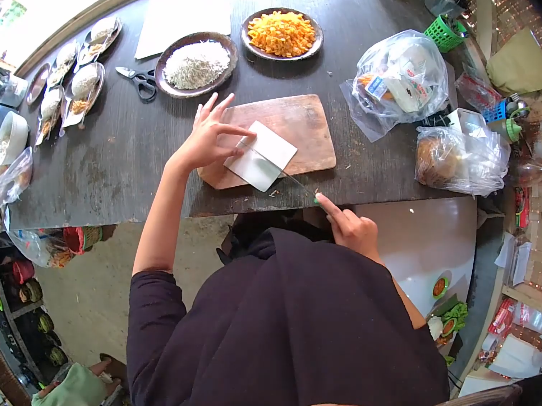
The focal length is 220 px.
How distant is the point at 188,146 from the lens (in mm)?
333

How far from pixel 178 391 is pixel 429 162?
0.572 metres

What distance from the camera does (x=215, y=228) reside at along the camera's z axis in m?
1.350

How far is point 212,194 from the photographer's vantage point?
1.384 feet

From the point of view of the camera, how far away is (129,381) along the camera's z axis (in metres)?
0.141

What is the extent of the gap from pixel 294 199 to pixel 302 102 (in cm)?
19.9

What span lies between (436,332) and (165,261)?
0.832 m

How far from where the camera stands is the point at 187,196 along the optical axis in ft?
1.392

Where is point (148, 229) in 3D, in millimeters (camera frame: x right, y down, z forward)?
(-204, 42, 324)

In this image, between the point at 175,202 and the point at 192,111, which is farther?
the point at 192,111

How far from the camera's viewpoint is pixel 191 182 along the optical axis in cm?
42.2

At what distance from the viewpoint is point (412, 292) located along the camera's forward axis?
54.0 cm

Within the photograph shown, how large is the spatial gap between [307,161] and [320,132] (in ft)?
0.216

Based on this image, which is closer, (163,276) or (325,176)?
(163,276)

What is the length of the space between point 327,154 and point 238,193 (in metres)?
0.189

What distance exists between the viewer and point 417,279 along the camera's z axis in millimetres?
542

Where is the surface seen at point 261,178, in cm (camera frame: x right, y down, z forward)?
(-1.8, -4.5, 41.1)

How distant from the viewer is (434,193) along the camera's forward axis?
0.431 metres

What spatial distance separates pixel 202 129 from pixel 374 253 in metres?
0.368

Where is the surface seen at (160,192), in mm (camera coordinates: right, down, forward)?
(-179, -18, 328)
